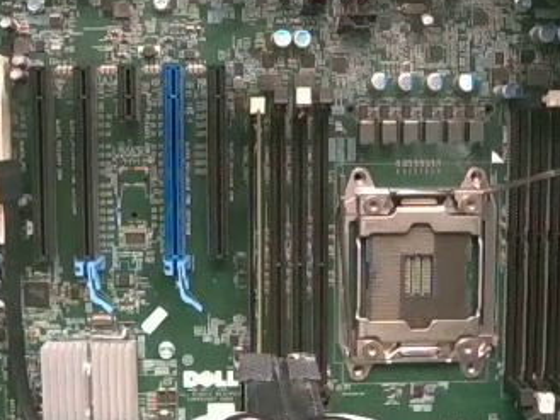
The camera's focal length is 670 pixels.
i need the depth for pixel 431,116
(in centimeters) about 32.6 centimeters
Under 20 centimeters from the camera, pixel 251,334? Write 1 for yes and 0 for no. 0
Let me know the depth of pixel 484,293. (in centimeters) about 33.7 centimeters
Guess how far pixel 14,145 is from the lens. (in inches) about 12.1 inches
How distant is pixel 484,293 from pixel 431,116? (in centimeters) about 9.0 centimeters
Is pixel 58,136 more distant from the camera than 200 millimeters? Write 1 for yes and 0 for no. 1
